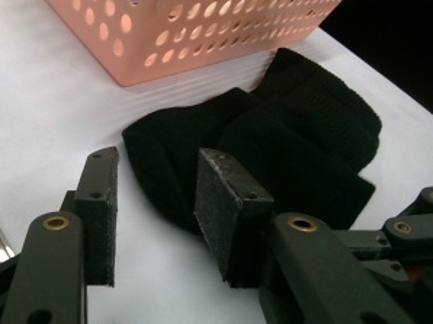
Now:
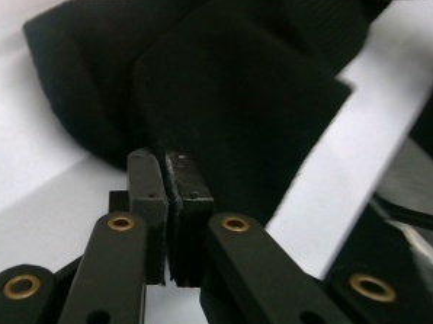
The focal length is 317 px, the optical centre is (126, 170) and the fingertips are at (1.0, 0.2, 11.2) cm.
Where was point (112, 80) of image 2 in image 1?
[187, 170]
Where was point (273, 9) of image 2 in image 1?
[302, 121]
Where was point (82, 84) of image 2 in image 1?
[166, 174]
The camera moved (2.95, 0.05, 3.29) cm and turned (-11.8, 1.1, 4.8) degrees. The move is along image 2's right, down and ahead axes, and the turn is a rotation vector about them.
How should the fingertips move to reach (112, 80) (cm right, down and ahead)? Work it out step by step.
Match in image 1: (187, 170)
Lens distortion: small
With the camera's turn undone = (187, 170) rotated by (11.8, -1.1, -4.8) degrees = (179, 99)
Shift in x = 179 - 112 = 67 px
Pixels from centre = 179 - 126 = 53 px
Depth = (focal length * move right - pixels from centre * move ahead) / shift = (317 * 2.95 - 53 * 3.29) / 67 = (935.15 - 174.37) / 67 = 760.78 / 67 = 11.4 cm
Right of the camera = (x - centre x) * depth / focal length = (112 - 126) * 11.4 / 317 = -0.5 cm
Down from the camera = (y - centre y) * depth / focal length = (80 - 170) * 11.4 / 317 = -3.2 cm
Offset = (right, down, depth) - fingertips = (-0.5, -3.2, 11.4) - (1.0, 0.2, 11.2) = (-1.5, -3.4, 0.2) cm
Between the fingers? no
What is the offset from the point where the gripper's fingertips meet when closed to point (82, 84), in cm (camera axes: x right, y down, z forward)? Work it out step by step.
Match in image 1: (166, 174)
Lens distortion: small
With the camera's turn undone = (166, 174) rotated by (11.8, -1.1, -4.8) degrees = (158, 105)
Shift in x = 158 - 82 = 76 px
Pixels from centre = 158 - 126 = 32 px
Depth = (focal length * move right - pixels from centre * move ahead) / shift = (317 * 2.95 - 32 * 3.29) / 76 = (935.15 - 105.28) / 76 = 829.87 / 76 = 10.9 cm
Right of the camera = (x - centre x) * depth / focal length = (82 - 126) * 10.9 / 317 = -1.5 cm
Down from the camera = (y - centre y) * depth / focal length = (84 - 170) * 10.9 / 317 = -3.0 cm
Offset = (right, down, depth) - fingertips = (-1.5, -3.0, 10.9) - (1.0, 0.2, 11.2) = (-2.5, -3.2, -0.3) cm
Between the fingers? no
